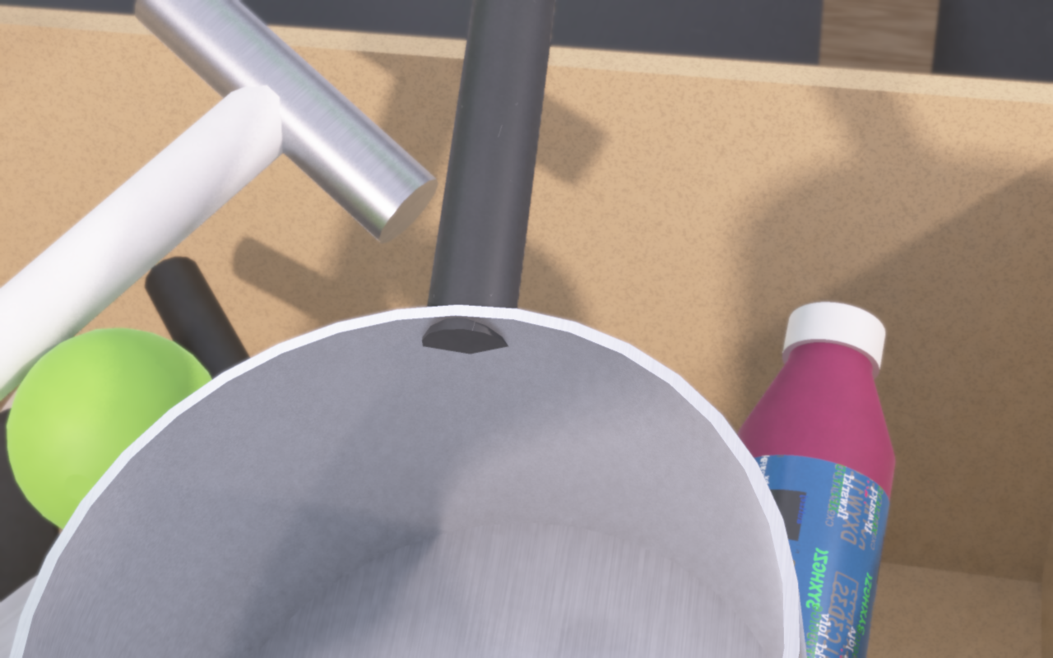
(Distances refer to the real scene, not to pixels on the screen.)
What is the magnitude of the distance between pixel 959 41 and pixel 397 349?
2215 millimetres

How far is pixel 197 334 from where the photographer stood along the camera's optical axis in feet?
2.080

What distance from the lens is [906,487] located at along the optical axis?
696mm

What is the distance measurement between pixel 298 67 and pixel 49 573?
21.5 cm

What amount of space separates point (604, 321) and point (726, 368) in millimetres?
51

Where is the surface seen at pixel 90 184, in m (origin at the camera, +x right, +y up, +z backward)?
(-0.174, 0.057, -0.699)

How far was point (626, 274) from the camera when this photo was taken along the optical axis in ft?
2.184

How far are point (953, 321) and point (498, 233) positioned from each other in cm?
27.6

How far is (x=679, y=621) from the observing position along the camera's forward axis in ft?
1.489

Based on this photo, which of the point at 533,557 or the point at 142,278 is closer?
the point at 533,557

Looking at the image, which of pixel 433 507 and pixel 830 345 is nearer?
pixel 433 507

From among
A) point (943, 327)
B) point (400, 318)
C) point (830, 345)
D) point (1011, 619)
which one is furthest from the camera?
point (1011, 619)

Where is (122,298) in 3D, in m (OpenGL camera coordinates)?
(-0.168, 0.013, -0.731)

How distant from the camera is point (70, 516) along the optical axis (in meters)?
0.505

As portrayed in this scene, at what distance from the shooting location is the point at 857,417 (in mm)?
511

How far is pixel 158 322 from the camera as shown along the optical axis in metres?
0.735

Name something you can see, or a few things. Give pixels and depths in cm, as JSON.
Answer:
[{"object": "bottle", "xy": [828, 469], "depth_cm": 50.0}]

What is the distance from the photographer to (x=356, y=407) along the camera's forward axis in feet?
1.435
